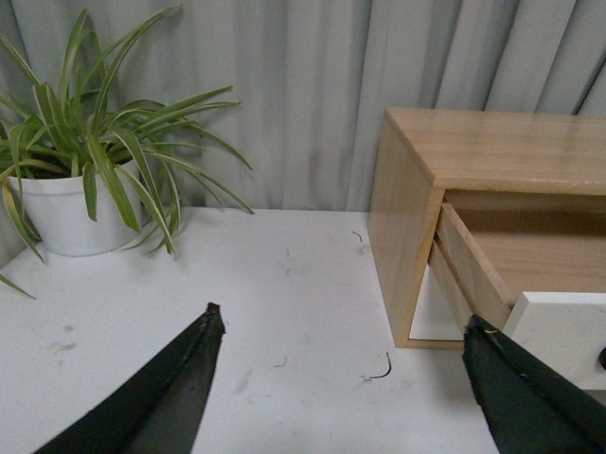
Prompt: Which is closest to the camera between the spot at [326, 70] and the spot at [410, 337]?
Response: the spot at [410, 337]

Prompt: dist the spot at [326, 70] to the spot at [20, 209]?
Response: approx. 18.7 in

Prompt: Compute the depth of the spot at [518, 96] in camera coordinates.
Response: approx. 21.7 in

Prompt: What's the spatial distance between the spot at [364, 200] and the spot at [410, 337]?
Response: approx. 13.0 in

Prompt: Tell me the distance from the viewpoint to the spot at [364, 200].
Response: approx. 27.4 in

Prompt: Does the spot at [20, 209] sit beyond the 48 in mark from the camera? Reply YES or NO.
Response: NO

